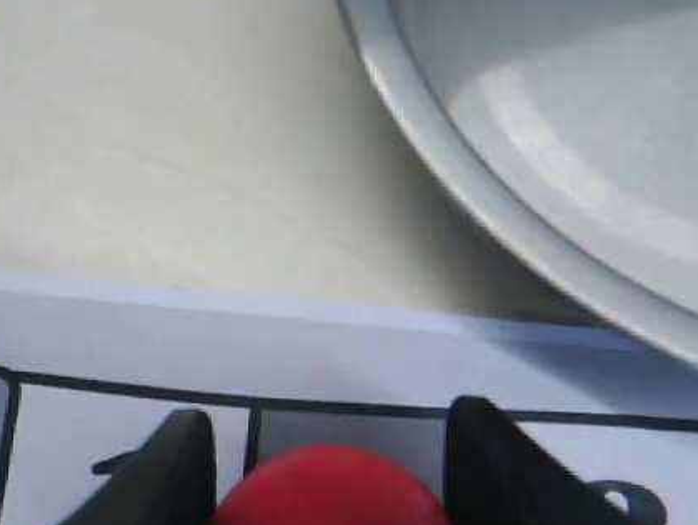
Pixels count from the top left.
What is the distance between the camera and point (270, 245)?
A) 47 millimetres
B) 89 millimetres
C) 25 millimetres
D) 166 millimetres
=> D
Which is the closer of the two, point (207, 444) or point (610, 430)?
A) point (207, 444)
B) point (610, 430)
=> A
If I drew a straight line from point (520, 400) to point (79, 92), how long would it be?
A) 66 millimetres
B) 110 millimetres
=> B
